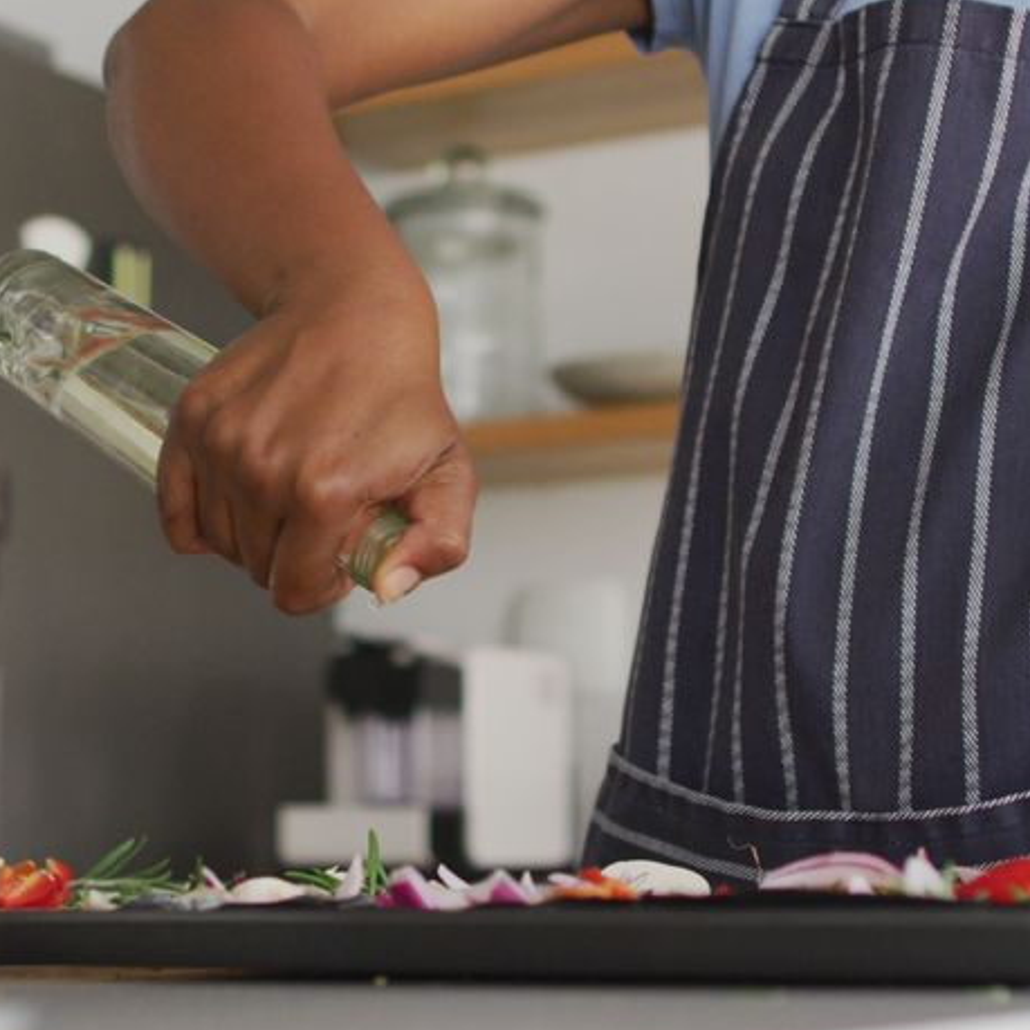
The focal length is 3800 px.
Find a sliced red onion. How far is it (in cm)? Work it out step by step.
Location: (833, 874)
Endpoints: (764, 876), (900, 871)
Span in pixels = √((900 - 764)² + (876 - 871)²) = 136 px
Physical span ≈ 4.6 cm
Distance = focal length · physical span / span in pixels = 3800 · 4.6 / 136 = 128.5 cm
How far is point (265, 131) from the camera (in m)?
1.489
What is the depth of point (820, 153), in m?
1.791
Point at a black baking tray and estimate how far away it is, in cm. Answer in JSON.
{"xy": [710, 945], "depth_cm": 110.4}
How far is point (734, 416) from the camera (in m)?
1.775
